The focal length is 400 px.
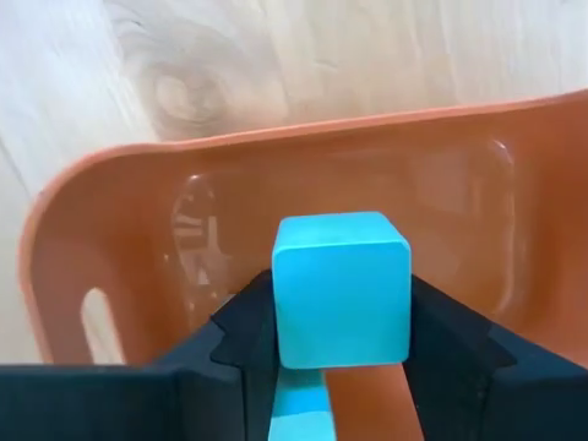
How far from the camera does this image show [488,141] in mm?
138

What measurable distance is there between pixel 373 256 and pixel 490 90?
0.110 metres

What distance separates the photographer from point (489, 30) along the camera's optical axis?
0.149 meters

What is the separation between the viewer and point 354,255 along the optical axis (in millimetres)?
83

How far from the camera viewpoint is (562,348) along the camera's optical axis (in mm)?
128

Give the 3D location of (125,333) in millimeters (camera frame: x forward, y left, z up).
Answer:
(121, 52, -35)

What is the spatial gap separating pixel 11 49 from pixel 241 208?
0.094 m

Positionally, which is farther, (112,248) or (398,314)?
(112,248)

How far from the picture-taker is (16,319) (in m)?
0.148

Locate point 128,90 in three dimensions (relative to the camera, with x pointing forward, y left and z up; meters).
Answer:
(0.141, 0.058, 0.046)

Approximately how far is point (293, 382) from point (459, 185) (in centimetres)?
9.8

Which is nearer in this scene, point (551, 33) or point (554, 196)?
point (554, 196)

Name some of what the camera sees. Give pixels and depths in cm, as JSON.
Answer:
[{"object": "orange bowl", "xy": [520, 172], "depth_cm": 13.6}, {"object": "teal block", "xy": [343, 288], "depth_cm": 8.4}]

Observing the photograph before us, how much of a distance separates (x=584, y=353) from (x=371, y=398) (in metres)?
0.074

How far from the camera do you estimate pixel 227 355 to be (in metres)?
0.063

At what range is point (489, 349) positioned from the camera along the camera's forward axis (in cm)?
6.4

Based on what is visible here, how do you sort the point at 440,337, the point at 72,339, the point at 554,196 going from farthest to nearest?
the point at 554,196 → the point at 72,339 → the point at 440,337

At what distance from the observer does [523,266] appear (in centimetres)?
14.3
